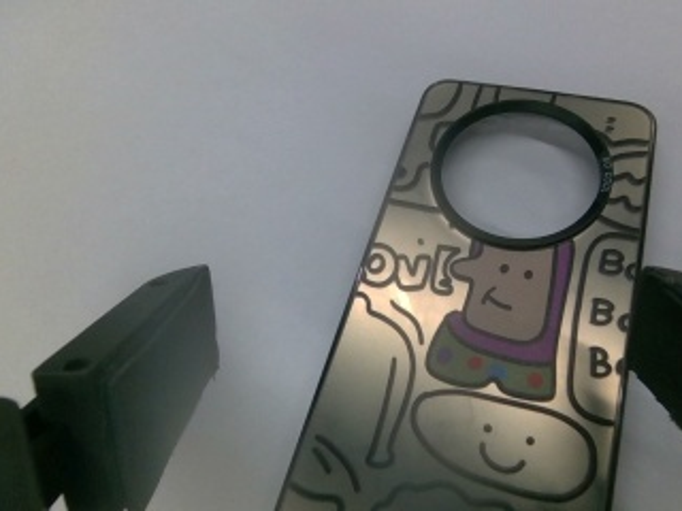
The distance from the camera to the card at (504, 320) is 0.129 m.
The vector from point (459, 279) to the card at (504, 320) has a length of 0.018 m.
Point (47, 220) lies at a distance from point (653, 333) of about 0.210 m.
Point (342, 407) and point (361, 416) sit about 0.006 m from each other.
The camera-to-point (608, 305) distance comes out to 0.124 m.
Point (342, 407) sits 0.131 m from the camera.
